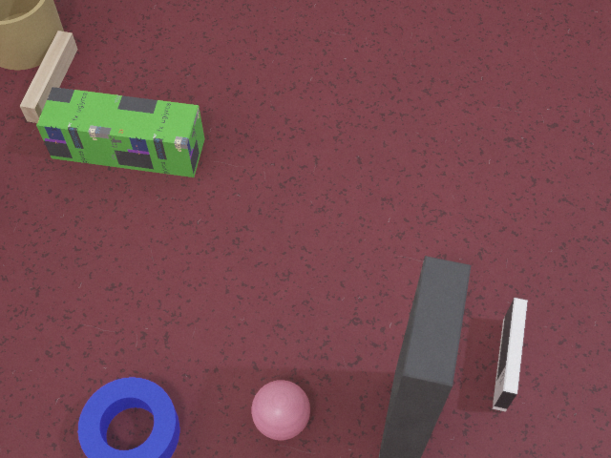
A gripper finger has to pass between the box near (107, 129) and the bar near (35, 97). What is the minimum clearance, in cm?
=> 2
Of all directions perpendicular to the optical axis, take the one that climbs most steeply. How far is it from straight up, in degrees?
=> 59
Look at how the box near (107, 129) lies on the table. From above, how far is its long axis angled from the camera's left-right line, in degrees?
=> 9
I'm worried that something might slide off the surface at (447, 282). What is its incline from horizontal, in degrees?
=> 0
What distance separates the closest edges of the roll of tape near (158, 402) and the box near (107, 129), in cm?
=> 16
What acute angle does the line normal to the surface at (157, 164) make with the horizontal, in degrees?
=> 0
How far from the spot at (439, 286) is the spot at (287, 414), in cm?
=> 14
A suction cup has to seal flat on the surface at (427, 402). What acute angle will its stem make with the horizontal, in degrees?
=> 0
